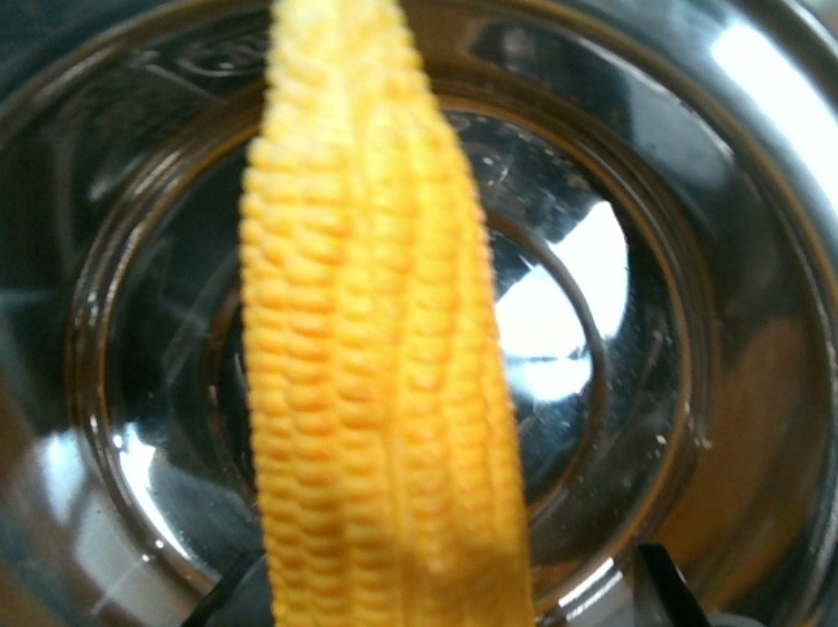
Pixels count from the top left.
[INFO] the corn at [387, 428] distance from fingertips: 6.7 cm
